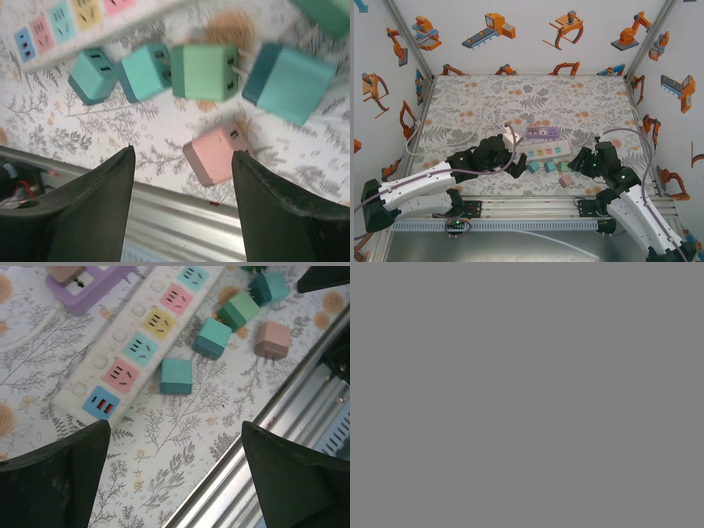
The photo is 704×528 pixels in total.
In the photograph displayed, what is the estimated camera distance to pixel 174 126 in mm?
265

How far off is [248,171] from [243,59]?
0.389 ft

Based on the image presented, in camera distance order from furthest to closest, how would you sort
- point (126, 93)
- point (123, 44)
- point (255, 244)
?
point (123, 44), point (126, 93), point (255, 244)

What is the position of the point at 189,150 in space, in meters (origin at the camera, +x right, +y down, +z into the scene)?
(0.012, 0.016, 0.227)

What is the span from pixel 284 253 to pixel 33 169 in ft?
1.62

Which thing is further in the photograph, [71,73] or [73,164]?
[73,164]

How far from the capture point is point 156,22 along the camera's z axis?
239 mm

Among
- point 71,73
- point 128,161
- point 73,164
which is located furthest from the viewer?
point 73,164

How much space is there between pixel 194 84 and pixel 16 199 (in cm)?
49.2

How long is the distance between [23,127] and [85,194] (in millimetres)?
443

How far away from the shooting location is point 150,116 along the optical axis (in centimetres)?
28.0

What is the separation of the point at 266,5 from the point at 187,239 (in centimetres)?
24.6

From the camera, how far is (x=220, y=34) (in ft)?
0.68

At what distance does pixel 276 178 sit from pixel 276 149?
119mm

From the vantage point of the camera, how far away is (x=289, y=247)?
0.218ft

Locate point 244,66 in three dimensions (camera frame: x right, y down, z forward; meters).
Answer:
(0.052, -0.048, 0.204)

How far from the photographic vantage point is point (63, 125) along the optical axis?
38.8 cm

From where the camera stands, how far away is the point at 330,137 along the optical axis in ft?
0.60

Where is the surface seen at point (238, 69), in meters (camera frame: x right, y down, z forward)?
(0.046, -0.045, 0.198)

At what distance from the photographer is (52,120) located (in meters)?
0.40

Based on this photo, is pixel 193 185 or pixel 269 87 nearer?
pixel 269 87

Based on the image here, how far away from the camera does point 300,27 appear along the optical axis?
0.17m
